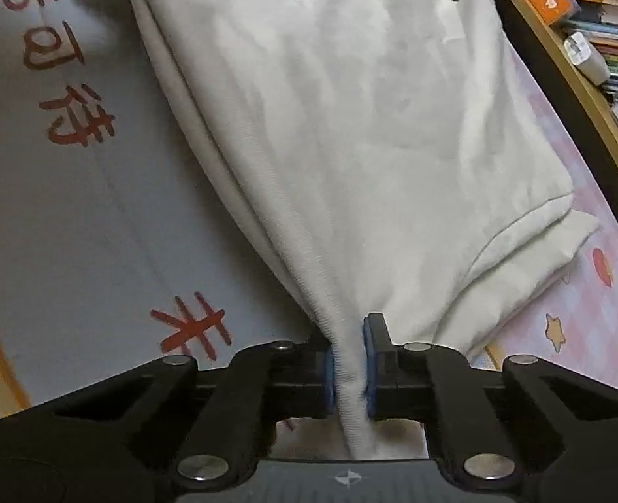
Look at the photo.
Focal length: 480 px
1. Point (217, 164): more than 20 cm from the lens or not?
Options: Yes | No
No
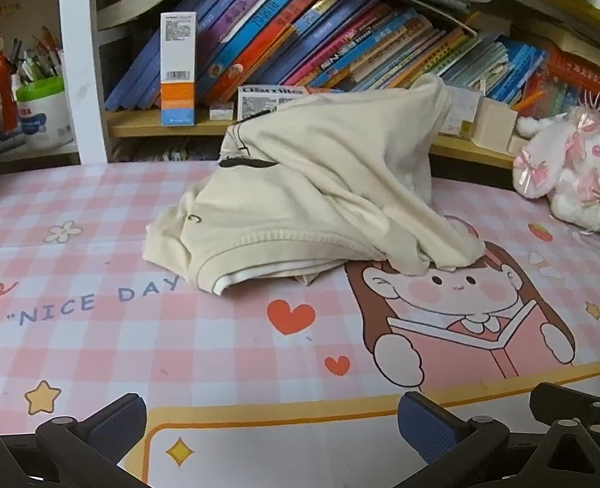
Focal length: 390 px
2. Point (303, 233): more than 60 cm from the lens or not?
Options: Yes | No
No
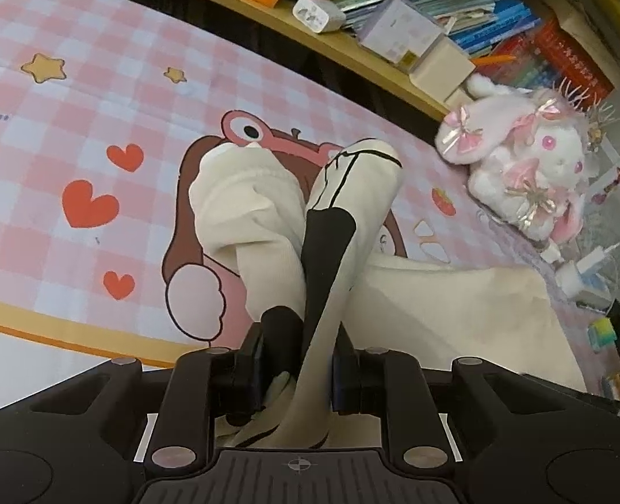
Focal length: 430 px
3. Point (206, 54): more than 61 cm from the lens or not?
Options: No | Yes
No
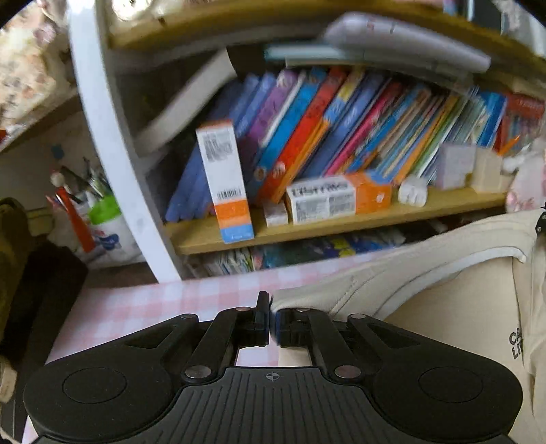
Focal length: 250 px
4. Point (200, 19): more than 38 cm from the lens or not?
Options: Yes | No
No
